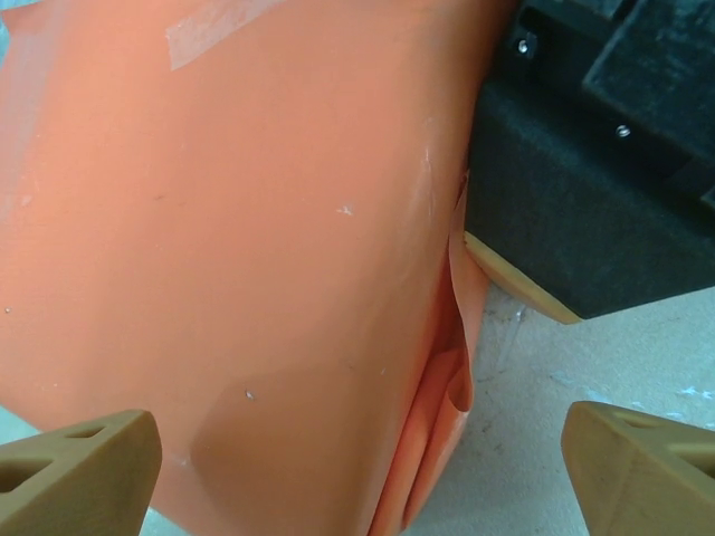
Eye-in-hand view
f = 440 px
The surface at (x=75, y=19) appears at a camera distance of 6 inches.
The orange paper at (x=247, y=247) has a depth from the camera of 4 inches.
Going straight from the surface at (x=165, y=319) to the surface at (x=177, y=223) covers 1 inch.
